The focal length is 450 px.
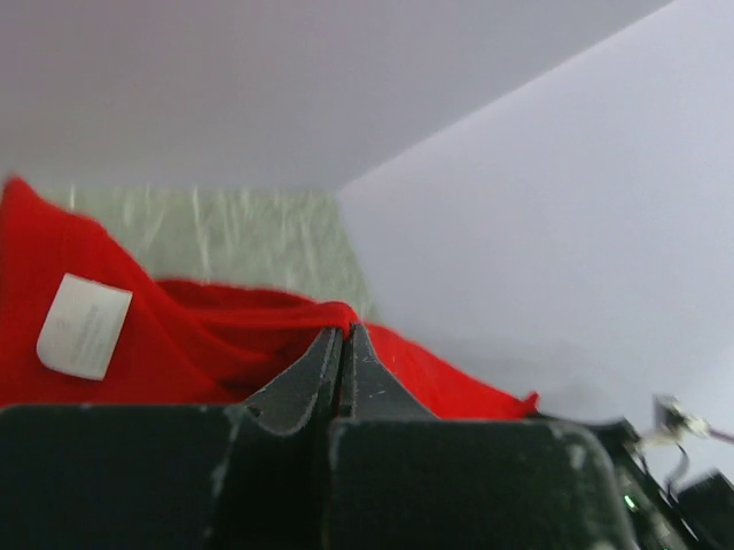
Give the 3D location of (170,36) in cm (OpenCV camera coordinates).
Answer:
(-13.2, -16.3, 30.0)

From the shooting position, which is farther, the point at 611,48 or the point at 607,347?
the point at 607,347

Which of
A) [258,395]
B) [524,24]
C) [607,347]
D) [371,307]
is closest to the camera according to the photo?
[258,395]

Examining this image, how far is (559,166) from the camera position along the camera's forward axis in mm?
698

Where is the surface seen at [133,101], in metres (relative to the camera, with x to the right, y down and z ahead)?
(-0.182, -0.139, 0.349)

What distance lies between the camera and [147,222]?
1.586ft

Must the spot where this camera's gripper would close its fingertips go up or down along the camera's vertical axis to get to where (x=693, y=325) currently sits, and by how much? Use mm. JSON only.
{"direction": "down", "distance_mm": 53}

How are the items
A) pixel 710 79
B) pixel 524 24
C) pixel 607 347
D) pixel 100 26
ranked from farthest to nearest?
pixel 607 347, pixel 710 79, pixel 524 24, pixel 100 26

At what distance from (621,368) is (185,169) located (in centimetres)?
69.3

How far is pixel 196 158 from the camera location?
1.600 feet

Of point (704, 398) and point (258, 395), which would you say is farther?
point (704, 398)

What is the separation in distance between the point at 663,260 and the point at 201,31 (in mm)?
671

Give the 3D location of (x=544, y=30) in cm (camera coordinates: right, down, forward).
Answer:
(22.1, -30.6, 54.9)

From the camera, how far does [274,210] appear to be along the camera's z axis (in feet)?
2.242

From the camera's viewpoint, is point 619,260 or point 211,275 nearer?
point 211,275

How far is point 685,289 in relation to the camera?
650 millimetres

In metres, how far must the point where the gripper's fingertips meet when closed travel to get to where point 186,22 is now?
0.261

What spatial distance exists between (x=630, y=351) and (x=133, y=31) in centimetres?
74.8

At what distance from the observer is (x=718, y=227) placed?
62.2 centimetres

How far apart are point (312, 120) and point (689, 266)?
1.873ft

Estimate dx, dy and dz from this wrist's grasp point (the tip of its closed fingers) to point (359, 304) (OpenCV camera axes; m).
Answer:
(-0.004, 0.029, 0.645)

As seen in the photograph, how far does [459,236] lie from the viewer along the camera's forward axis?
0.783 metres

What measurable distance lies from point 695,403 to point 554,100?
0.507 meters

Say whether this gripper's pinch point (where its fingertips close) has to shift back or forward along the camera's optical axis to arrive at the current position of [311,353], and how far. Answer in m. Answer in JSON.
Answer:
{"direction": "back", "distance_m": 0.038}

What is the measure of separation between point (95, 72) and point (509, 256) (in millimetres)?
628

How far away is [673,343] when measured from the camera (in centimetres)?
66.8

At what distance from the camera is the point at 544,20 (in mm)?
523
